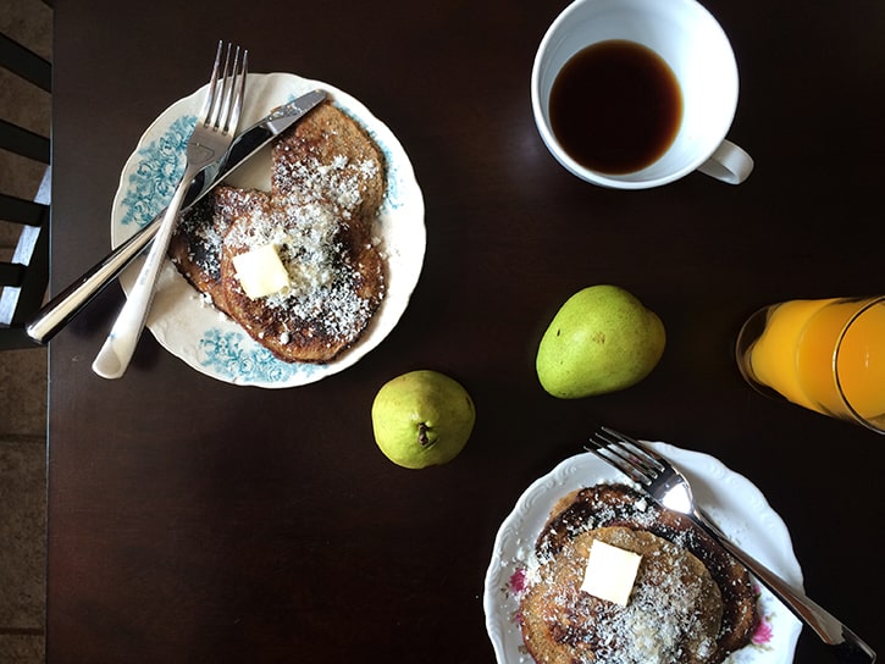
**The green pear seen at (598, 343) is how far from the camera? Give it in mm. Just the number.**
555

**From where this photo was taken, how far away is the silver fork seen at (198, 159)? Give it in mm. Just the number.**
592

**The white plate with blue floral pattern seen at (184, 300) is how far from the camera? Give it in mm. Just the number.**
598

